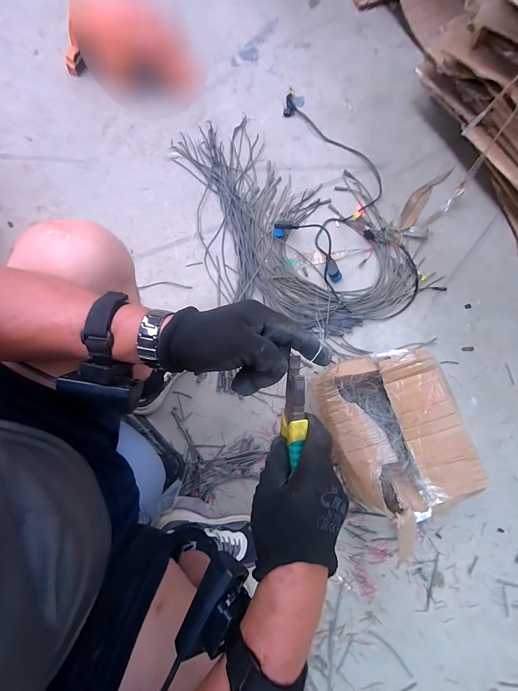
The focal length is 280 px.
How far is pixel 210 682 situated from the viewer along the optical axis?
0.216 meters

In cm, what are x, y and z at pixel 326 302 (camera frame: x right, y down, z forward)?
(17.7, -11.3, 73.1)

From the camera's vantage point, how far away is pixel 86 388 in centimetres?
25.5

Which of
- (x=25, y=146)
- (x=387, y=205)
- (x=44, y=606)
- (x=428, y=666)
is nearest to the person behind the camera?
(x=44, y=606)

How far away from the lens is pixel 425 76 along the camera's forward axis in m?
0.776

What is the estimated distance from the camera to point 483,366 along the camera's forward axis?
0.700 meters

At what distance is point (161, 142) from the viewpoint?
2.877 ft

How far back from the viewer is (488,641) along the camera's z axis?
56.0 centimetres

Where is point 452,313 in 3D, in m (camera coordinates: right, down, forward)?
(0.509, -0.083, 0.731)

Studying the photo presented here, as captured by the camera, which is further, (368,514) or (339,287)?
(339,287)

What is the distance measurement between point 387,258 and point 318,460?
0.686m

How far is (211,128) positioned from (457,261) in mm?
834

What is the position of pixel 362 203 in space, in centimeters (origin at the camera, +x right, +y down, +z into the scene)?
(30.1, -41.4, 80.8)

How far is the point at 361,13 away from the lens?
0.991 m

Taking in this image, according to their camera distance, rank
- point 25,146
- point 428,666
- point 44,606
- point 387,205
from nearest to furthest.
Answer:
point 44,606
point 428,666
point 387,205
point 25,146

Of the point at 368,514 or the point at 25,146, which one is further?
the point at 25,146

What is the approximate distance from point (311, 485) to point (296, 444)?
0.044 m

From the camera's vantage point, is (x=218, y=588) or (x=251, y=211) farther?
(x=251, y=211)

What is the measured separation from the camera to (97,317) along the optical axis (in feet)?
0.803

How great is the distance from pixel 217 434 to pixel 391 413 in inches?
15.97

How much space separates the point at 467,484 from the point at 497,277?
54.6 centimetres

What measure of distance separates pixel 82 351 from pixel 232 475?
53.3cm

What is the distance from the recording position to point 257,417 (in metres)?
0.694
